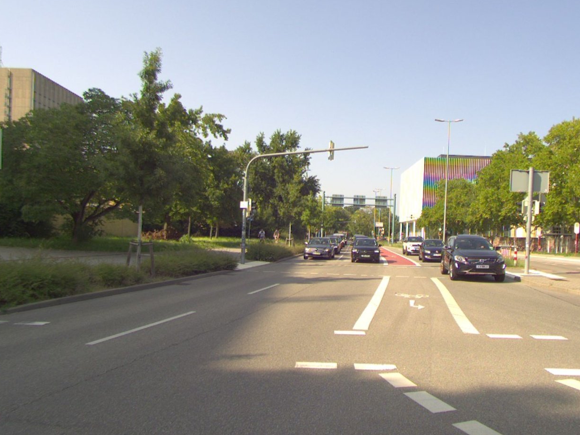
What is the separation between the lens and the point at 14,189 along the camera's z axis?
21028mm

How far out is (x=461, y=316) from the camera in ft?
29.0

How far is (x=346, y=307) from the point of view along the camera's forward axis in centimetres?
979

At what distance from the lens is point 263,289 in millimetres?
12824

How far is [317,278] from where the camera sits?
16571mm

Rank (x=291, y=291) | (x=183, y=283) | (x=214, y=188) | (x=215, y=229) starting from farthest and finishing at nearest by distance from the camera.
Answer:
(x=215, y=229) > (x=214, y=188) > (x=183, y=283) > (x=291, y=291)

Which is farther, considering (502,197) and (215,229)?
(502,197)

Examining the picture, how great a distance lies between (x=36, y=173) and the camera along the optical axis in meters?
20.3

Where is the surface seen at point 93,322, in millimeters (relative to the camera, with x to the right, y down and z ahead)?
(-3282, 1693, 7876)

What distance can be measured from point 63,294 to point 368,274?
11537 mm

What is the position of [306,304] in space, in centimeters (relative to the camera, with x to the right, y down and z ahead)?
(38, 184, 1023)

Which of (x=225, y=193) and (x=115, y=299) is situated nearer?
(x=115, y=299)

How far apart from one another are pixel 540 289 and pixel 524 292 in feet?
4.00

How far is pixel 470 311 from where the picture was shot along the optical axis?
952 cm

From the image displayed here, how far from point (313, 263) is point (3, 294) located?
669 inches

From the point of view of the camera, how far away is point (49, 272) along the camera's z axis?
10.1 metres

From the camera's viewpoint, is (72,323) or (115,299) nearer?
(72,323)

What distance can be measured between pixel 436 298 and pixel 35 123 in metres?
18.7

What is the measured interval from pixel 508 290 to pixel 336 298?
18.6ft

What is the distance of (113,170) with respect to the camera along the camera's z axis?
13446mm

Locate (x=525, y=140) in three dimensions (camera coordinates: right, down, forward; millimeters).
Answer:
(37176, -11636, 73092)

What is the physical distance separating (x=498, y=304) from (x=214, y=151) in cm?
3114

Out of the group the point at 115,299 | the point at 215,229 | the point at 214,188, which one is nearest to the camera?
the point at 115,299
